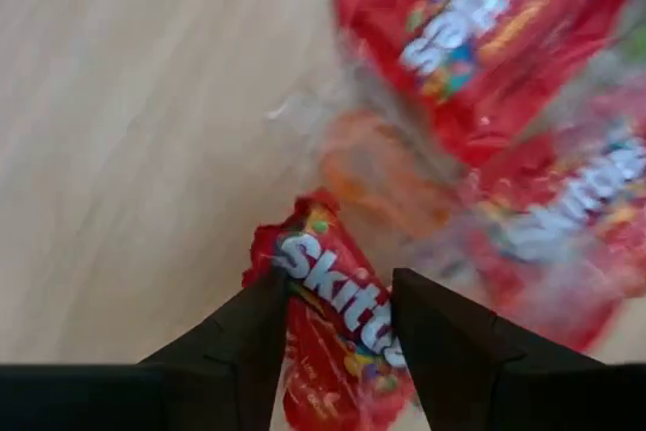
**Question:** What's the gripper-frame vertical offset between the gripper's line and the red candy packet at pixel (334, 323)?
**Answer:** 0.003 metres down.

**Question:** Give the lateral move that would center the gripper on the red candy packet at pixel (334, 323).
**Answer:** 0.002 metres to the left.

